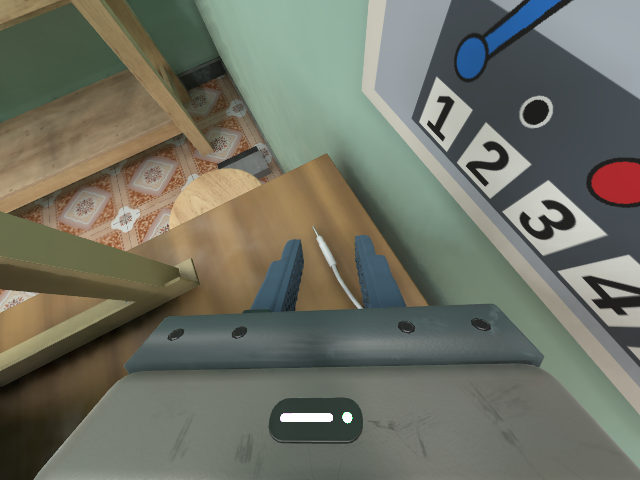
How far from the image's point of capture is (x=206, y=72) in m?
1.459

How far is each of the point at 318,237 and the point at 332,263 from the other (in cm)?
2.7

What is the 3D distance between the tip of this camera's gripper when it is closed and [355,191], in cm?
12.0

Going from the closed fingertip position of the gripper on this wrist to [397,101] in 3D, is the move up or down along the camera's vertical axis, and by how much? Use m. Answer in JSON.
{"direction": "up", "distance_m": 0.079}

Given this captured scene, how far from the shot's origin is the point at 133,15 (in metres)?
1.051

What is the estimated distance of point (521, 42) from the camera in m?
0.062

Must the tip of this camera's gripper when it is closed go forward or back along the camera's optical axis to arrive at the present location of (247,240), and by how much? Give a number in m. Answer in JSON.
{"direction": "forward", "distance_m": 0.054}

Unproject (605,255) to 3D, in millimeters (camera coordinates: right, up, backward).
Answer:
(85, -5, -68)

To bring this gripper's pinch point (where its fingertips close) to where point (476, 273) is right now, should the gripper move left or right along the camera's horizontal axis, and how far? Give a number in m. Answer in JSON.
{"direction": "right", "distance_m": 0.084}

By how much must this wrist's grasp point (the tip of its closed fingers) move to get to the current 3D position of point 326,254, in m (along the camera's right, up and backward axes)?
(-0.001, -0.006, -0.035)

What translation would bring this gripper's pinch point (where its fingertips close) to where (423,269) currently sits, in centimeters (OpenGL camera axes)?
(8.2, -1.8, -3.0)

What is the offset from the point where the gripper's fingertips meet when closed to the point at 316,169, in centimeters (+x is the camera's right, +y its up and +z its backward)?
(-1.0, 8.0, -7.3)

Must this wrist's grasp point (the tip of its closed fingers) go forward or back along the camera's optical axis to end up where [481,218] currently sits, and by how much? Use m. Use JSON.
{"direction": "back", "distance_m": 0.059}

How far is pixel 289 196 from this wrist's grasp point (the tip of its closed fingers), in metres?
0.091

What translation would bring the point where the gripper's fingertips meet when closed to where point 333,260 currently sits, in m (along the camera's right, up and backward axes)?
(0.005, -0.011, -0.033)

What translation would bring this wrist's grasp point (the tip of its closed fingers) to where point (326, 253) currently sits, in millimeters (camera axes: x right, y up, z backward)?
(-1, -5, -36)

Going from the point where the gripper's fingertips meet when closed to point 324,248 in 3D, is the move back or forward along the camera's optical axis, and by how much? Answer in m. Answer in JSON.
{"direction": "forward", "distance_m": 0.037}

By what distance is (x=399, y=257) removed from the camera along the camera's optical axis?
23.3 centimetres
